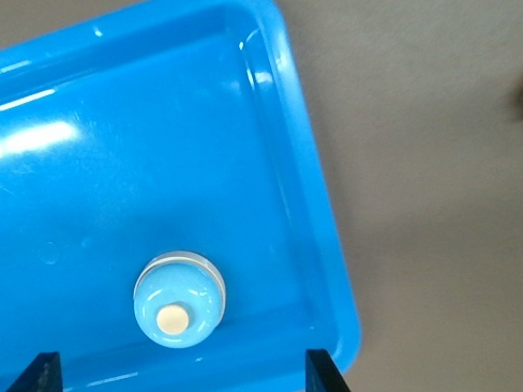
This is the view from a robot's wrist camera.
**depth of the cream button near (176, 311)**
about 25.7 cm

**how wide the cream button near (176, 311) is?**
about 2.0 cm

